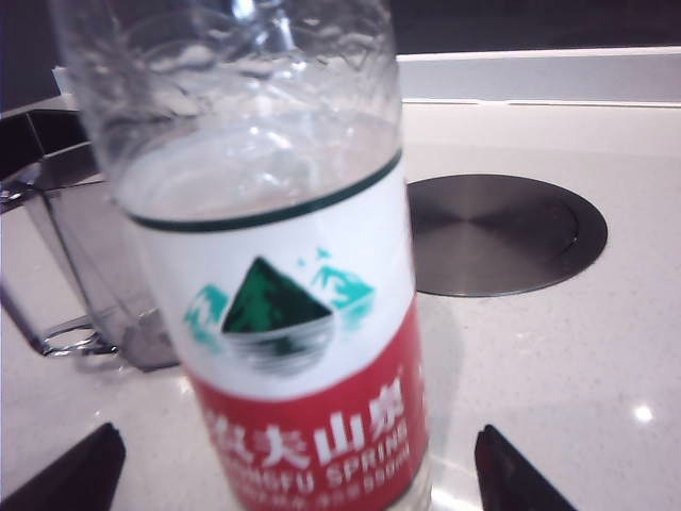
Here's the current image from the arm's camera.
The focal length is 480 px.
what is distance of the round metal disc at (x=500, y=233) to the camera
Tell me briefly. -> Its depth is about 31 centimetres.
Compute the depth of the point at (x=625, y=109) in camera coordinates. Tell me briefly. -> The point at (x=625, y=109) sits about 50 centimetres away.
Give me the range from the camera to the point at (x=84, y=414). Tell me briefly. -> It's roughly 22 centimetres from the lens.
Say the depth of the point at (x=581, y=395). Tell me briefly. -> 20 centimetres.
Depth reading at the point at (x=463, y=444)? Tell me briefly. -> It's roughly 18 centimetres from the lens.
At what distance from the camera does the point at (x=531, y=396) appear? Tell me briefly. -> The point at (x=531, y=396) sits about 20 centimetres away.
